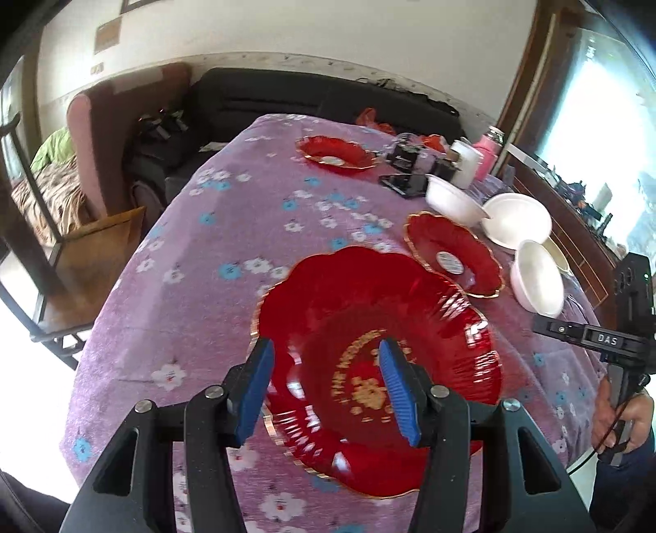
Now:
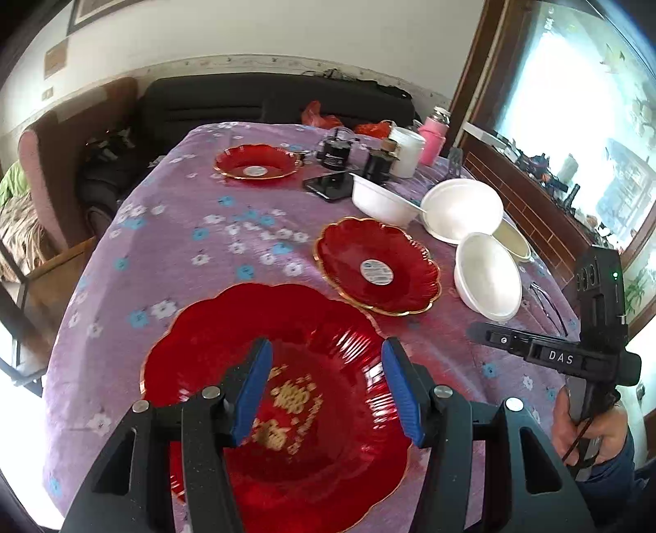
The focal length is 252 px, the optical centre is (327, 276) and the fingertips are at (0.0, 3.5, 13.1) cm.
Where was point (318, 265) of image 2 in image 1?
[409, 246]
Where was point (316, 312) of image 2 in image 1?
[417, 280]
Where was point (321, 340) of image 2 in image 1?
[417, 307]
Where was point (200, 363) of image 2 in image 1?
[309, 314]
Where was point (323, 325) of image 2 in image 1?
[420, 294]
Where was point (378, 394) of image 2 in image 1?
[480, 352]
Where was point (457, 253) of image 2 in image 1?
[516, 255]
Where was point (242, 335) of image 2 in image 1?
[347, 295]
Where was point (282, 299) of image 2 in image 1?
[387, 266]
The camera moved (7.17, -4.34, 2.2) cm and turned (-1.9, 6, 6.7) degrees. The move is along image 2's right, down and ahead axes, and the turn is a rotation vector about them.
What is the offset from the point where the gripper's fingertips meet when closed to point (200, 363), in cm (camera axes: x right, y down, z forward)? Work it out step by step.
In image 1: (309, 314)
Lens distortion: too large to triangulate
Estimated depth ≈ 18.3 cm
Right of the camera ≈ -10.6 cm
Down from the camera ≈ 7.3 cm
Offset = (right, down, depth) - fingertips = (-10.6, 7.3, 18.3) - (0.0, 3.5, 13.1) = (-10.6, 3.8, 5.2) cm
Between the fingers? no
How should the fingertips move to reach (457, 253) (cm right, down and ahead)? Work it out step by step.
In image 1: (516, 255)
Lens distortion: too large to triangulate
Estimated depth ≈ 29.8 cm
Right of the camera ≈ 17.0 cm
Down from the camera ≈ -3.0 cm
Offset = (right, down, depth) - fingertips = (17.0, -3.0, 29.8) - (0.0, 3.5, 13.1) = (17.0, -6.5, 16.7) cm
Between the fingers? no
